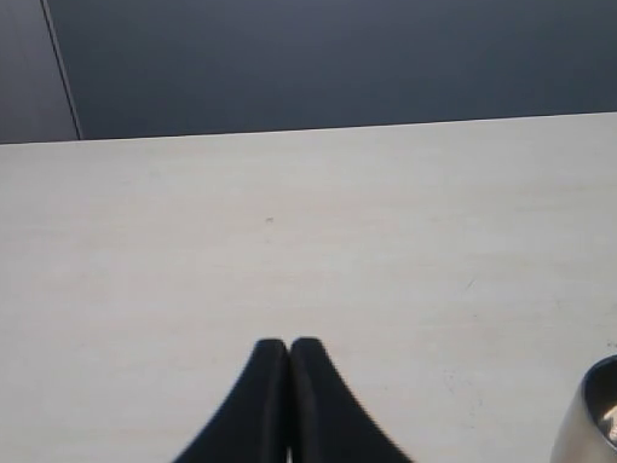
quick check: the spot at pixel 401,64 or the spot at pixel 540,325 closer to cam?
The spot at pixel 540,325
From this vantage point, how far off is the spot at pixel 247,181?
Approx. 0.613 m
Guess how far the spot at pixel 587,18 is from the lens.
Approx. 0.930 m
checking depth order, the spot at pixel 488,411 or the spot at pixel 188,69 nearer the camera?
The spot at pixel 488,411
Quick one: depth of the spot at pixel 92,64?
Approx. 0.941 m
